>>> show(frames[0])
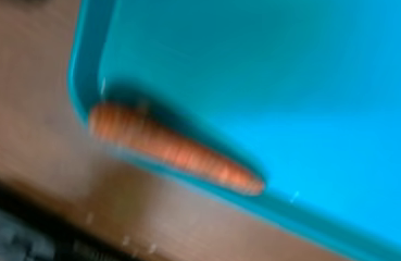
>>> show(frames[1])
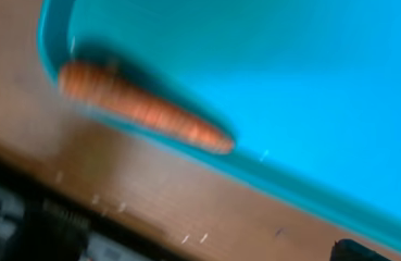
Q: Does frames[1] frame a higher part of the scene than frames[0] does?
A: No.
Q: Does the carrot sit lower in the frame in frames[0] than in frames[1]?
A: Yes.
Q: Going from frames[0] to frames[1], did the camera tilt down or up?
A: Down.
